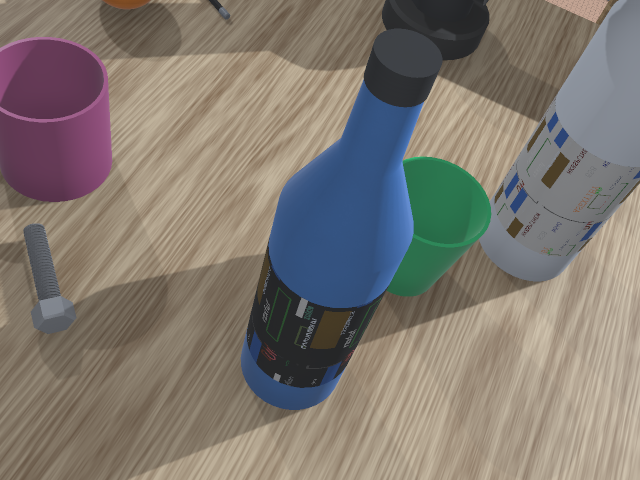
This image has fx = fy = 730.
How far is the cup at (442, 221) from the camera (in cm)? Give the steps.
Real size: about 9.4 cm
Endpoints: (435, 281), (450, 162)
Size in the image = sqrt((450 - 435)^2 + (281 - 162)^2) = 120 px
Distance = focal length * real size / size in the image = 730 * 9.4 / 120 = 57.2 cm
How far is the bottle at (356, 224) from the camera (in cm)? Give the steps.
Real size: about 7.4 cm
Endpoints: (283, 187), (406, 250)
Size in the image = sqrt((406 - 283)^2 + (250 - 187)^2) = 138 px
Distance = focal length * real size / size in the image = 730 * 7.4 / 138 = 39.1 cm
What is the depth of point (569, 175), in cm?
53.5
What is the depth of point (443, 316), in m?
0.598
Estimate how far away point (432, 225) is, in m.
0.611
